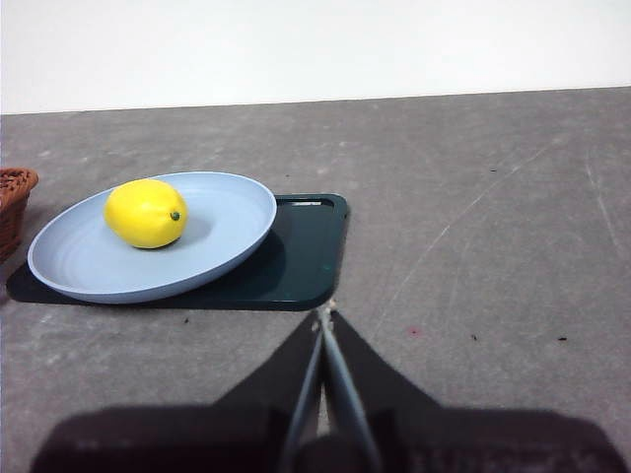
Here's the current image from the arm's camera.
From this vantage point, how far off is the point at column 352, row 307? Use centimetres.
31.4 cm
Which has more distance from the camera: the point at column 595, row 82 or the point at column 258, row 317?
the point at column 595, row 82
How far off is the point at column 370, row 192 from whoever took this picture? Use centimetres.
45.7 cm
